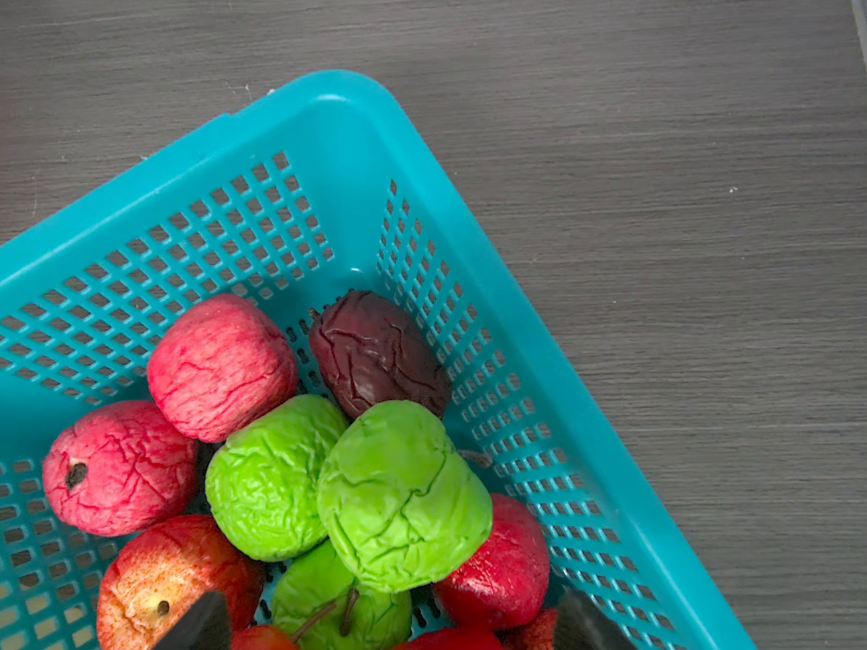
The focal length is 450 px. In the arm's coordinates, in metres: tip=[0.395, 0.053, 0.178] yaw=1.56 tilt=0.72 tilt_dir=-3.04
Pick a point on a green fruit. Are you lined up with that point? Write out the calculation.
Green fruit: at (259, 483)
Spot straight below the gripper: (426, 557)
Error right in the image ≈ -0.073 m
Error up in the image ≈ 0.022 m
Image right, in the arm's axes = (cos(yaw), sin(yaw)) = (cos(1.56), sin(1.56)) = (0.011, 1.000)
Image up, in the arm's axes = (-sin(yaw), cos(yaw)) = (-1.000, 0.011)
Move = error right * image right + error up * image up = -0.073 * (0.011, 1.000) + 0.022 * (-1.000, 0.011) = (-0.023, -0.073) m
New position = tip + move = (0.395, 0.053) + (-0.023, -0.073) = (0.372, -0.020) m
Distance to move = sqrt((-0.023)^2 + (-0.073)^2) = 0.077 m
Lined up (within 0.02 m)? 0.077 >= 0.02, so no
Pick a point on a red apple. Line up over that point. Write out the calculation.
Red apple: at (179, 562)
Spot straight below the gripper: (426, 557)
Error right in the image ≈ -0.110 m
Error up in the image ≈ -0.009 m
Image right, in the arm's axes = (cos(yaw), sin(yaw)) = (cos(1.56), sin(1.56)) = (0.011, 1.000)
Image up, in the arm's axes = (-sin(yaw), cos(yaw)) = (-1.000, 0.011)
Move = error right * image right + error up * image up = -0.110 * (0.011, 1.000) + (-0.009) * (-1.000, 0.011) = (0.008, -0.110) m
New position = tip + move = (0.395, 0.053) + (0.008, -0.110) = (0.403, -0.057) m
Distance to move = sqrt(0.008^2 + (-0.110)^2) = 0.110 m
Lined up already (within 0.02 m)? 0.110 >= 0.02, so no
